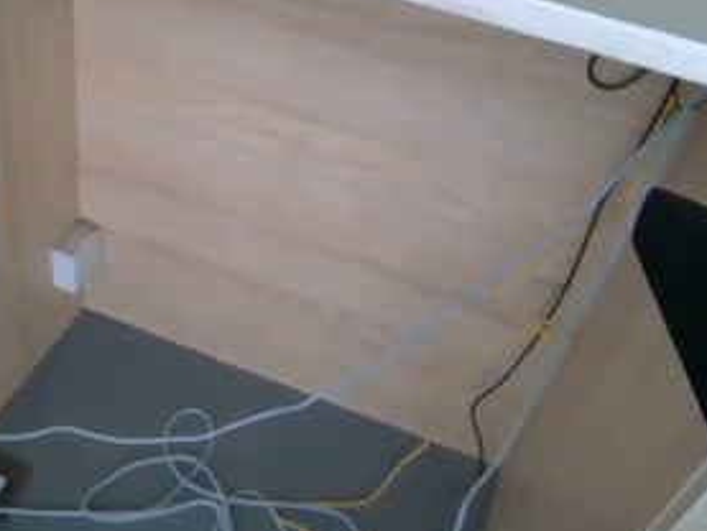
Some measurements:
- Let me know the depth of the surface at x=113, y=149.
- The depth is 1.115 meters.
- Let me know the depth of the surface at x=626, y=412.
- The depth is 0.786 meters.
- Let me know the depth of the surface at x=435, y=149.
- The depth is 1.003 meters.
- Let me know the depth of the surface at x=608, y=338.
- The depth is 0.926 meters.
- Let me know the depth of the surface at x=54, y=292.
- The depth is 1.251 meters.
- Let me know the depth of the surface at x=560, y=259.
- The depth is 1.061 meters.
